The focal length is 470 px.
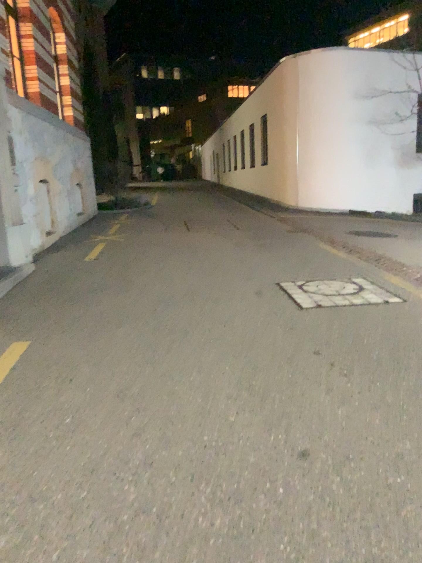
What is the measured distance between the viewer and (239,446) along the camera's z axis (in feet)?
7.95

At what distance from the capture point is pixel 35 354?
12.2 ft

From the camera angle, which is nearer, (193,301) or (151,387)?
(151,387)

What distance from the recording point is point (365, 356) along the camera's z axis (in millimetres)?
3521

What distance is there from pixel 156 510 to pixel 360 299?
10.9 ft

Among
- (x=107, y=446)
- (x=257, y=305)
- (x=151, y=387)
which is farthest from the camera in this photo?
(x=257, y=305)

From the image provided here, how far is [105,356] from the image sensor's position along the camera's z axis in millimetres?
3666

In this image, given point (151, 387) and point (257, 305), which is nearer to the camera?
point (151, 387)

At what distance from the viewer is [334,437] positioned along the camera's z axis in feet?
8.18

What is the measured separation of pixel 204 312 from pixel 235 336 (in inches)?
27.9

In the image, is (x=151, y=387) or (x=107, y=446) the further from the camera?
(x=151, y=387)

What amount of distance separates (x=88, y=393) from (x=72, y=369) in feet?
1.47

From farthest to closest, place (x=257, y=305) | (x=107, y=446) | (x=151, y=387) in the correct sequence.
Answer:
(x=257, y=305)
(x=151, y=387)
(x=107, y=446)

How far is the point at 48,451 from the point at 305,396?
1540 mm

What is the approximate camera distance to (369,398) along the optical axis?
114 inches

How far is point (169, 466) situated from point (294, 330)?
2134 mm

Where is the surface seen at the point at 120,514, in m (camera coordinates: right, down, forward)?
(-0.37, 1.00, 1.96)

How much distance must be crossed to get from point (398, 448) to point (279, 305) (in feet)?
8.10

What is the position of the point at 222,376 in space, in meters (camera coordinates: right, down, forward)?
(0.08, 0.70, 3.26)

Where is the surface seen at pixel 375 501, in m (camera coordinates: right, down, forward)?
(0.72, 0.98, 2.04)

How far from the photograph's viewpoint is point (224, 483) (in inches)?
84.6

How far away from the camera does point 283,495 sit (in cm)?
209

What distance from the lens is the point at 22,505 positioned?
2049 mm
